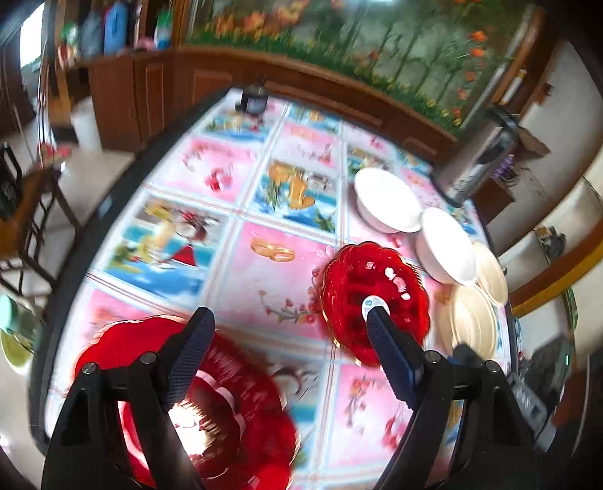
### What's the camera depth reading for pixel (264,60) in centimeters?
87.7

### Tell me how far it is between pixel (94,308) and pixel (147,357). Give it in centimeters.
19.4

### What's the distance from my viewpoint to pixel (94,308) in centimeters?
17.7

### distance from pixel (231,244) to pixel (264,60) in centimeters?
110.5

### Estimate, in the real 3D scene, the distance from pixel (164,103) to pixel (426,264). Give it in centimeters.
150.4

